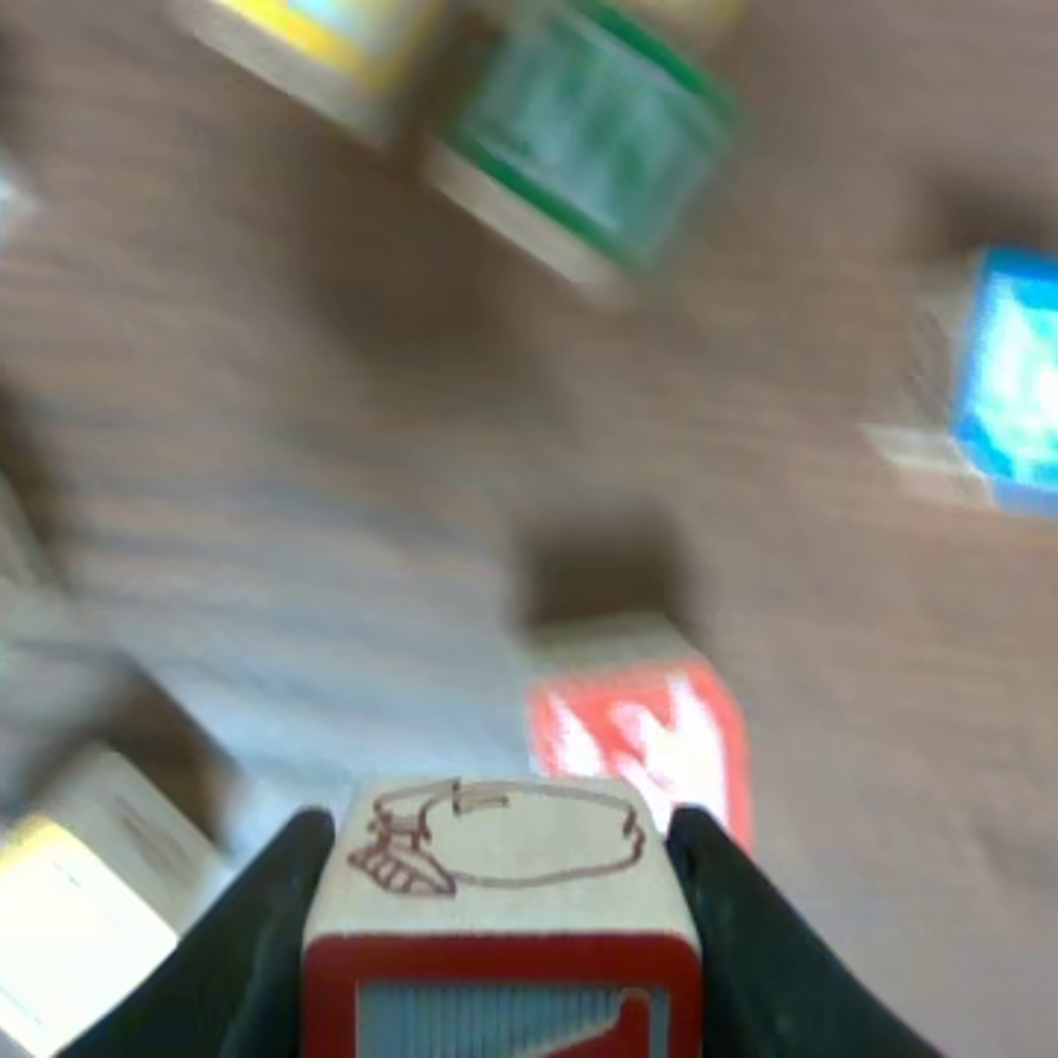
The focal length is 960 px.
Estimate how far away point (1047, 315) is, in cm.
14.5
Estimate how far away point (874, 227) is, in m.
0.171
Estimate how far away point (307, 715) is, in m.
0.176
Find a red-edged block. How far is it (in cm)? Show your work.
Pixel: (498, 924)
Endpoints: (310, 918), (689, 918)
Size in the image = 689 − 310 = 379 px
Actual size ≈ 2.8 cm
Distance = focal length × actual size / size in the image = 960 × 2.8 / 379 = 7.1 cm
